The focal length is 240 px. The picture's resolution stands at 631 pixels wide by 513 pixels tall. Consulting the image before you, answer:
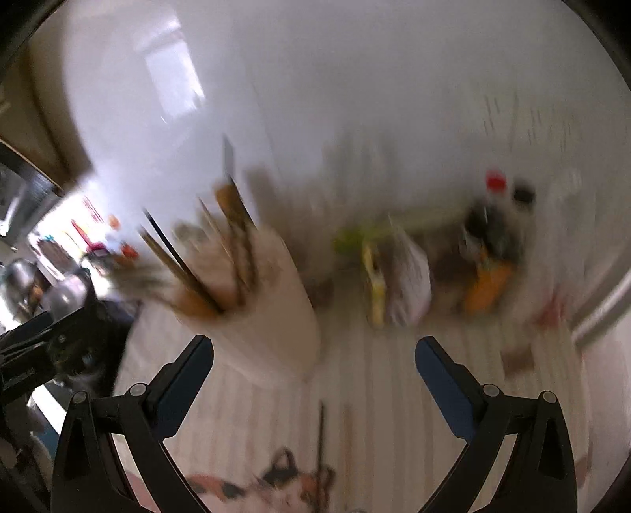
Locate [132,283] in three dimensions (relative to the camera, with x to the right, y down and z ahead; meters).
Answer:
(-0.503, 0.043, 0.532)

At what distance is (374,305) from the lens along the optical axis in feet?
1.00

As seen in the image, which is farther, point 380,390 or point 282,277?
point 380,390

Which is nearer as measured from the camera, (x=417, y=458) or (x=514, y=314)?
(x=417, y=458)

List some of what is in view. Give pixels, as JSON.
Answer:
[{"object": "patterned cloth", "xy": [275, 481]}]

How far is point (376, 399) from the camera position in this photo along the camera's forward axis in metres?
0.29

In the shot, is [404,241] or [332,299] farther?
[332,299]

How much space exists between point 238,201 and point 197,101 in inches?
5.88

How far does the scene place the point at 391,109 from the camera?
234mm

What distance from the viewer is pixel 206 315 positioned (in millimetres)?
224

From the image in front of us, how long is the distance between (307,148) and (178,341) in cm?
40.9

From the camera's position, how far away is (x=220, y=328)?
187 millimetres

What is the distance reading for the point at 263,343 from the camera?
22.6 cm

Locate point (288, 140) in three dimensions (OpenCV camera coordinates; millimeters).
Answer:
(-34, -159, 277)

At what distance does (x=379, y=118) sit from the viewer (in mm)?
245

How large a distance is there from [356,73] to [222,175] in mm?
230

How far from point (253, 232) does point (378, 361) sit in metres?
0.25

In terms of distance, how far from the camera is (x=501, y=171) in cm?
26.3
